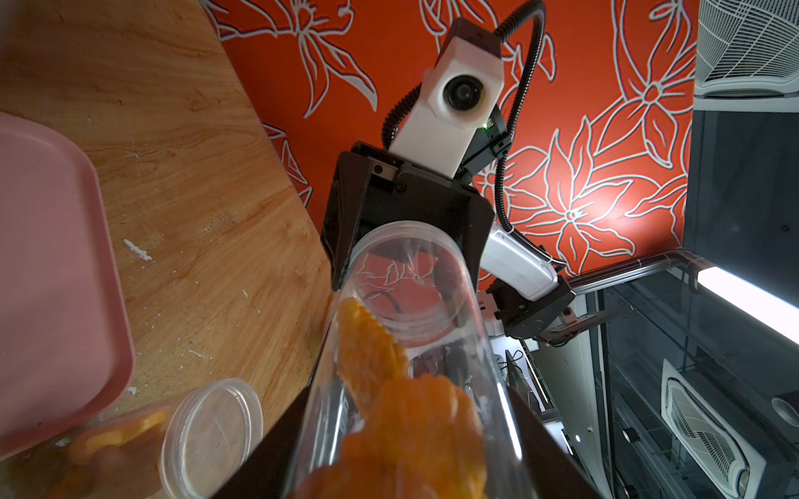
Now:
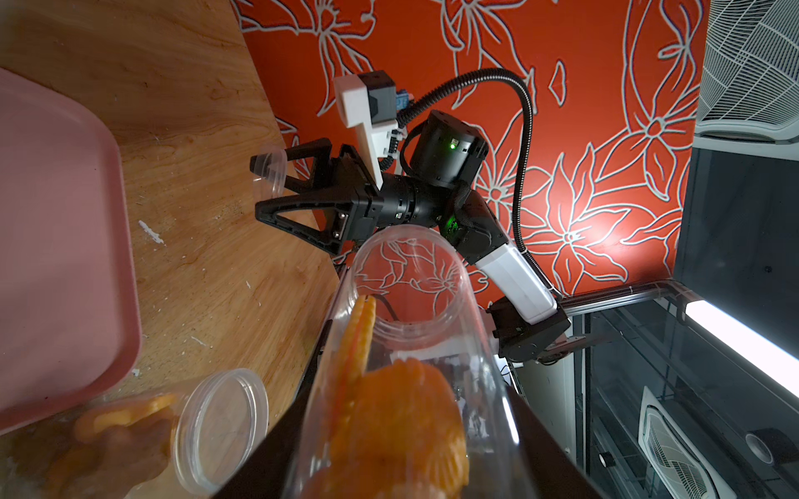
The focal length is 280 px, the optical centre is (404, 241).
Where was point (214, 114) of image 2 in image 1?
[195, 126]
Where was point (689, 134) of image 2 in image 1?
[689, 96]
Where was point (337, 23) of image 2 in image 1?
[315, 20]
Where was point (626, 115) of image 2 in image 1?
[620, 83]
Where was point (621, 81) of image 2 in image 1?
[612, 48]
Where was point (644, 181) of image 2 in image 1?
[645, 150]
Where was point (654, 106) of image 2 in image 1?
[649, 71]
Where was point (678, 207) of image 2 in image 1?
[683, 173]
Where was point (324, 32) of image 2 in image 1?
[303, 31]
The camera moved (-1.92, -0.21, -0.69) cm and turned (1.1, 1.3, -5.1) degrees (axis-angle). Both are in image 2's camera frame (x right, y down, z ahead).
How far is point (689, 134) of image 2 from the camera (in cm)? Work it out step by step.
Match in image 1: (689, 96)
Lens distortion: small, but non-square pixels can throw off triangulation
Depth by eye ≈ 66.7 cm
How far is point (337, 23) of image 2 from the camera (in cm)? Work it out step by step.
Match in image 1: (315, 20)
Lens distortion: small, but non-square pixels can throw off triangulation
Depth by eye ≈ 59.9 cm
